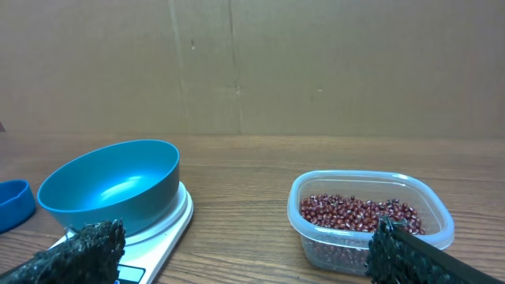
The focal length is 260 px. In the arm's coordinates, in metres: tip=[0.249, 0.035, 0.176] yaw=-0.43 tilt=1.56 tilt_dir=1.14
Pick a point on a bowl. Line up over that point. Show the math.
Bowl: at (116, 184)
Spot straight below the gripper: below the picture
Error right in the picture ≈ -0.220 m
Error up in the picture ≈ 0.256 m
Picture right, in the arm's axes = (cos(yaw), sin(yaw)) = (cos(-0.43), sin(-0.43)) = (0.909, -0.417)
Picture up, in the arm's axes = (-sin(yaw), cos(yaw)) = (0.417, 0.909)
Move = error right × picture right + error up × picture up = -0.220 × (0.909, -0.417) + 0.256 × (0.417, 0.909) = (-0.093, 0.324) m
Target = tip + move = (0.249, 0.035) + (-0.093, 0.324) = (0.156, 0.359) m
Length of the move = √((-0.093)² + 0.324²) = 0.337 m
Lined up before the move (within 0.02 m)? 0.337 ≥ 0.02, so no
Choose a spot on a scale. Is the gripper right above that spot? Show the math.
Scale: at (150, 245)
Spot straight below the gripper: below the picture
Error right in the picture ≈ -0.137 m
Error up in the picture ≈ 0.156 m
Picture right, in the arm's axes = (cos(yaw), sin(yaw)) = (cos(-0.43), sin(-0.43)) = (0.909, -0.417)
Picture up, in the arm's axes = (-sin(yaw), cos(yaw)) = (0.417, 0.909)
Move = error right × picture right + error up × picture up = -0.137 × (0.909, -0.417) + 0.156 × (0.417, 0.909) = (-0.059, 0.199) m
Target = tip + move = (0.249, 0.035) + (-0.059, 0.199) = (0.190, 0.234) m
Length of the move = √((-0.059)² + 0.199²) = 0.208 m
Lined up (within 0.02 m)? 0.208 ≥ 0.02, so no
